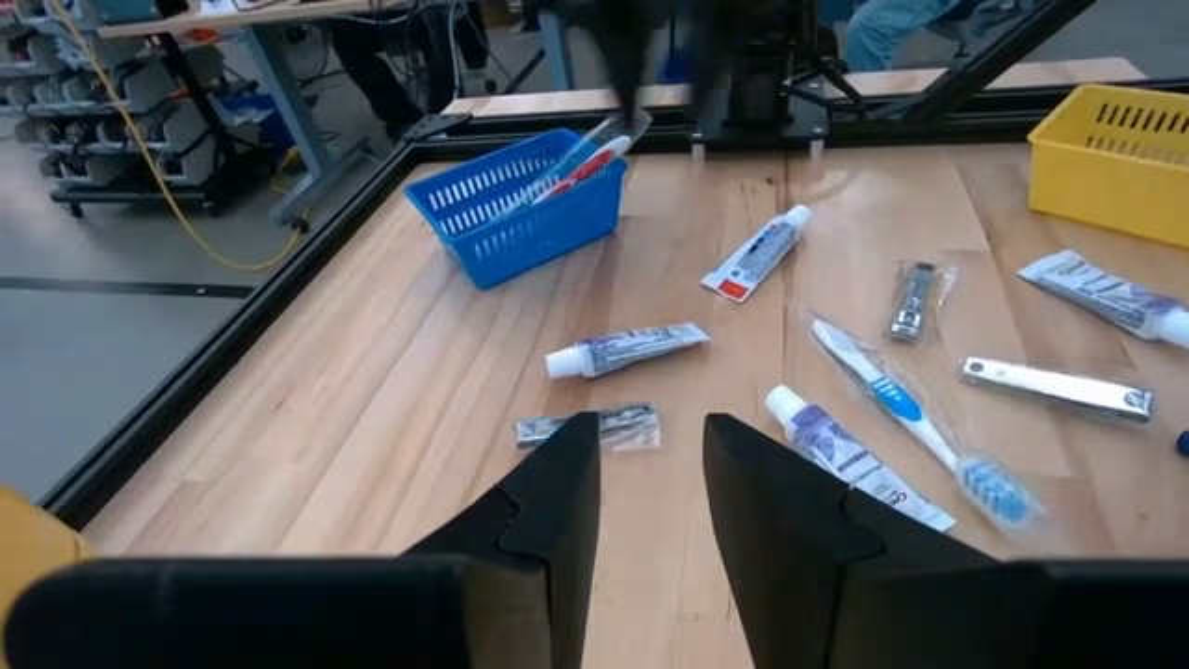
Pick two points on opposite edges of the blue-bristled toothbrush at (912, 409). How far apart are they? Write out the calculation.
True size ≈ 15.3 cm
Edge pixels: (825, 322), (1026, 523)
Size in pixels = √((1026 − 825)² + (523 − 322)²) = 284 px
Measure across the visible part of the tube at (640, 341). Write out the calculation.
True size ≈ 9.7 cm
Edge pixels: (549, 371), (694, 324)
Size in pixels = √((694 − 549)² + (371 − 324)²) = 152 px
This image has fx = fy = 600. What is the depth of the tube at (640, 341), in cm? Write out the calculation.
Depth = focal length × true size / size in pixels = 600 × 9.7 / 152 = 38.3 cm
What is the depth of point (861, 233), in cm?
44.9
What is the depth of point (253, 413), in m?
0.397
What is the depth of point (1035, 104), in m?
0.530
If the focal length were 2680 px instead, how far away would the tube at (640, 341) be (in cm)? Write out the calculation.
Depth = focal length × true size / size in pixels = 2680 × 9.7 / 152 = 171.0 cm
